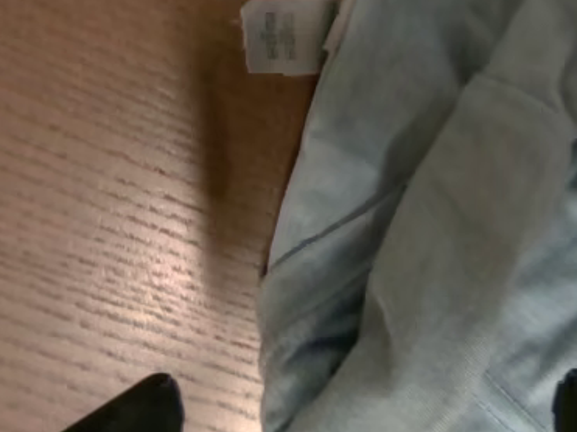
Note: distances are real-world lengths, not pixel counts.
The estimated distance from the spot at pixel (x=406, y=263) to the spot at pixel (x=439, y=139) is 0.03 meters.
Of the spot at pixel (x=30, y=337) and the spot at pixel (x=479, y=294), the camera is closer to the spot at pixel (x=479, y=294).
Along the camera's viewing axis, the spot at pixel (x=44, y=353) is 0.15 meters out.
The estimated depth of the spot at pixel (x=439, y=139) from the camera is 0.12 meters.
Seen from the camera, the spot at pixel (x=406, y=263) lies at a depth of 0.12 meters.
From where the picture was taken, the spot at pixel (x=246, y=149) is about 0.13 meters away.
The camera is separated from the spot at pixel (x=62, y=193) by 0.14 meters.
